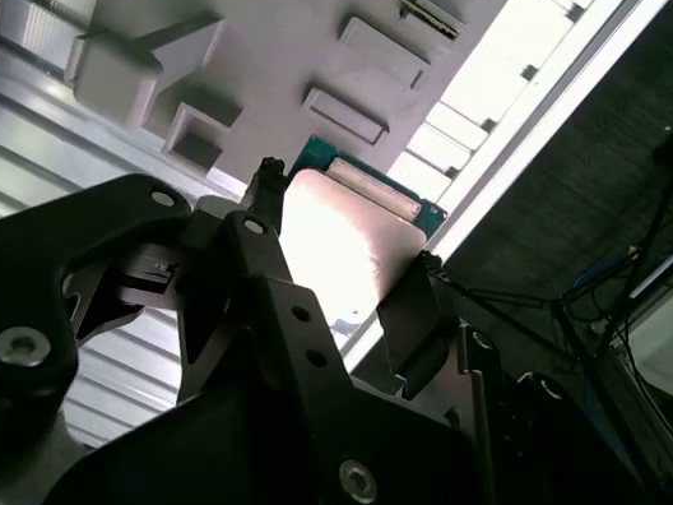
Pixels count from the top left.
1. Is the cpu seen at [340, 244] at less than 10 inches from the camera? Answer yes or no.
yes
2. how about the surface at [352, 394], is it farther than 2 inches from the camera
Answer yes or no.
yes
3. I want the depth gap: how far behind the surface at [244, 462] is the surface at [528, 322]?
52.4 inches
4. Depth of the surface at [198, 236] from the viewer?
4.1 inches
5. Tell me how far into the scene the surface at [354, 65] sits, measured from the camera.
12.8 inches
